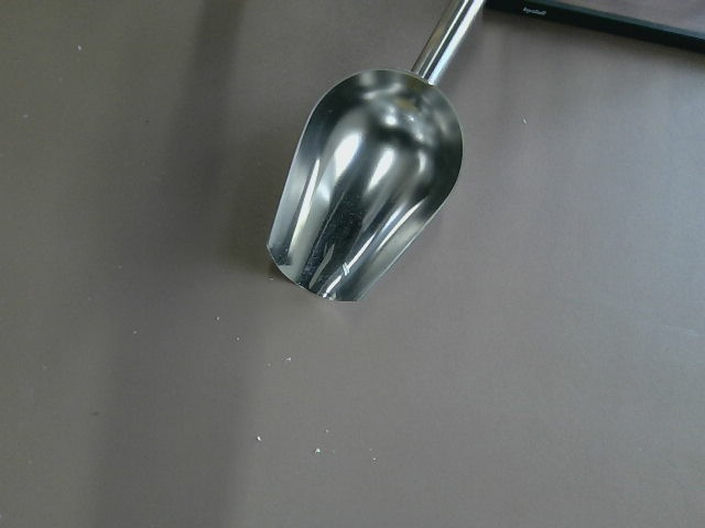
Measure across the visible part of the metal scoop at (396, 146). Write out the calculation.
Real size ≈ 9.5 cm
Opposite edges: (308, 117), (460, 168)
Apparent size = √((460 - 308)² + (168 - 117)²) = 160 px
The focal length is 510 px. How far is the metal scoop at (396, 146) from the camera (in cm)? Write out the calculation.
Depth = focal length × real size / apparent size = 510 × 9.5 / 160 = 30.3 cm
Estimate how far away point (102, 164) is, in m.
0.333
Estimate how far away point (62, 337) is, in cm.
33.0
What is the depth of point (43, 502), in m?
0.327
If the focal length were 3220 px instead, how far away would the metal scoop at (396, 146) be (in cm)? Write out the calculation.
Depth = focal length × real size / apparent size = 3220 × 9.5 / 160 = 191.2 cm
